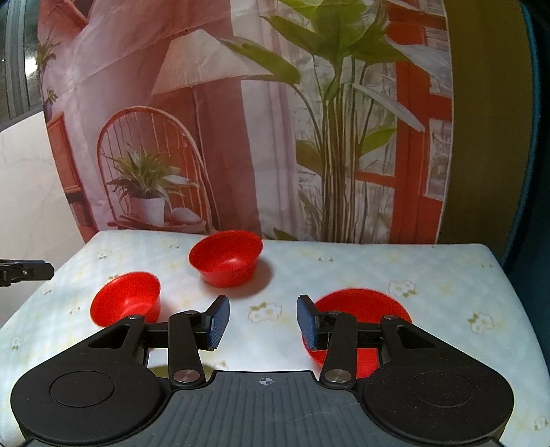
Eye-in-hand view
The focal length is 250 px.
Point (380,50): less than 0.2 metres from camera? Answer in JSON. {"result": false}
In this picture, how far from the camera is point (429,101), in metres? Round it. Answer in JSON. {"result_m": 0.33}
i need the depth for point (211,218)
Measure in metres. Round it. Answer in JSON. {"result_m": 0.63}
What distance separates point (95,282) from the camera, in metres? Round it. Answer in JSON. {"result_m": 0.45}
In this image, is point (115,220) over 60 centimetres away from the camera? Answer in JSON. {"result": true}
